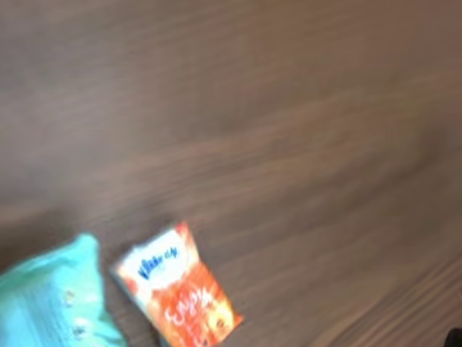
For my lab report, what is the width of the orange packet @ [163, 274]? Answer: Approx. 43 mm
